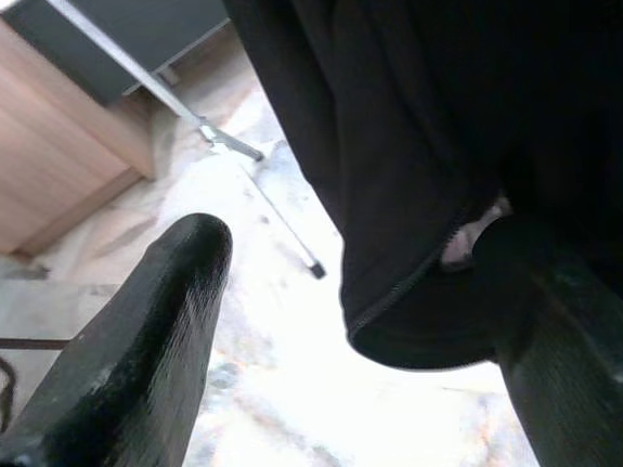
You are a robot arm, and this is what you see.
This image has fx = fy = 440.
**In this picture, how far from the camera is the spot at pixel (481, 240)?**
Its depth is about 90 millimetres.

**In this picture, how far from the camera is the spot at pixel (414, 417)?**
Its depth is about 720 millimetres.

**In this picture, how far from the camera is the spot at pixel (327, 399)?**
Its depth is about 789 millimetres.

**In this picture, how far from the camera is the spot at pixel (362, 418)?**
Its depth is about 748 millimetres.

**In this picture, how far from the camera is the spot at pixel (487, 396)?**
Its depth is about 683 millimetres.

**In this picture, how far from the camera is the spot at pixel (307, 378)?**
Its depth is about 827 millimetres.

